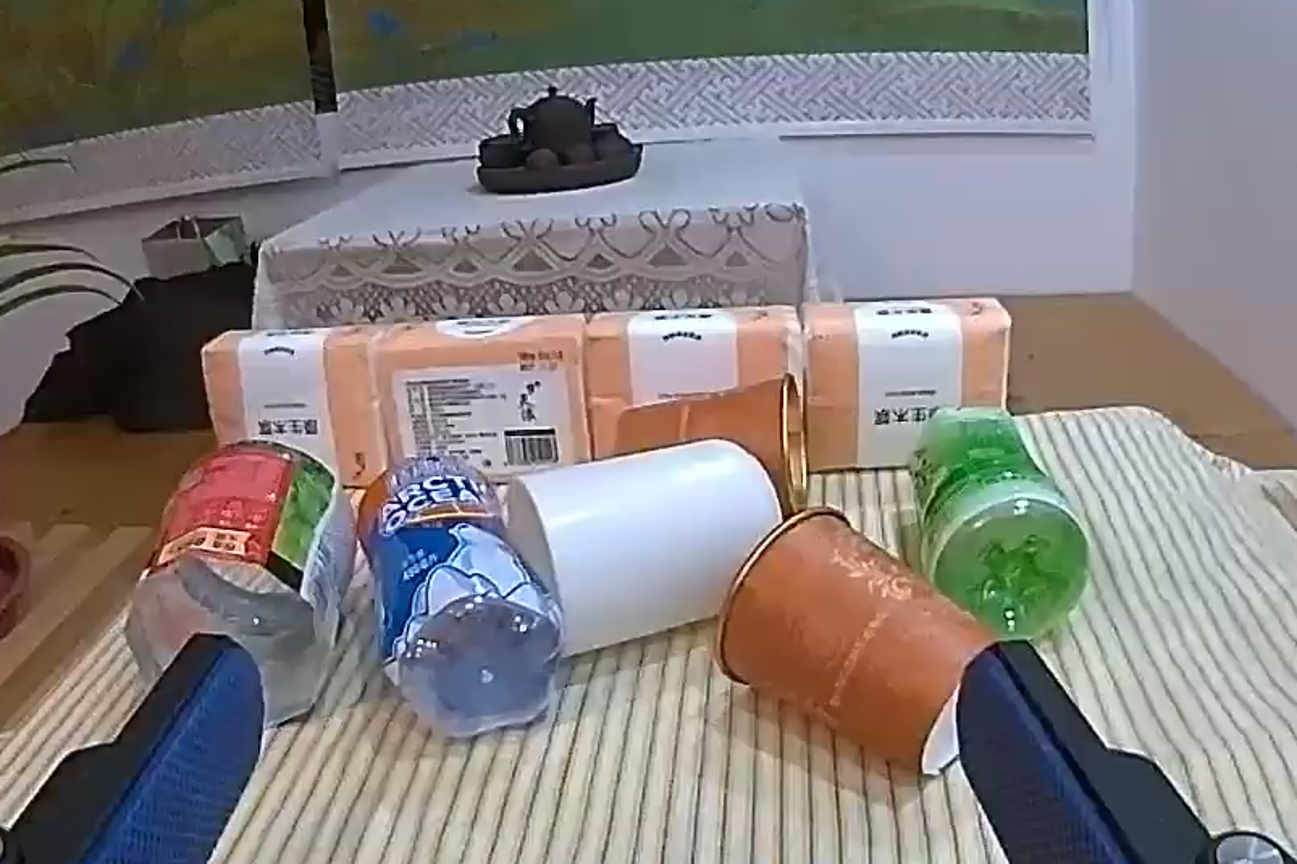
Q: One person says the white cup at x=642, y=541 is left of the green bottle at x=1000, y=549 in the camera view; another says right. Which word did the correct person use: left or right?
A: left
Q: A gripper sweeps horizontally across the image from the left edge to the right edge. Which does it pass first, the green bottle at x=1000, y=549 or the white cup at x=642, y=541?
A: the white cup
